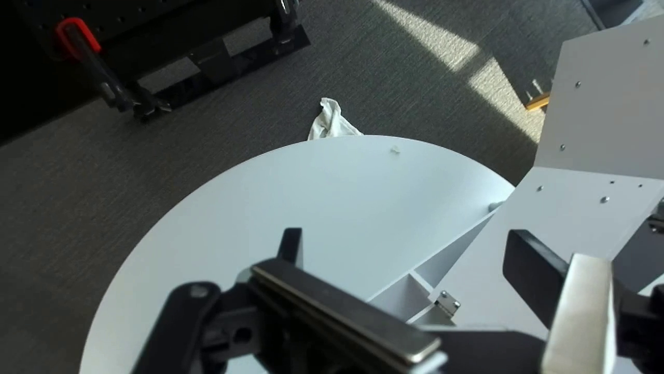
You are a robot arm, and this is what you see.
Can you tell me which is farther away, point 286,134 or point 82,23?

point 286,134

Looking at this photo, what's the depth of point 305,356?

approx. 93 millimeters

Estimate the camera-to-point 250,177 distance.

approx. 648 millimeters

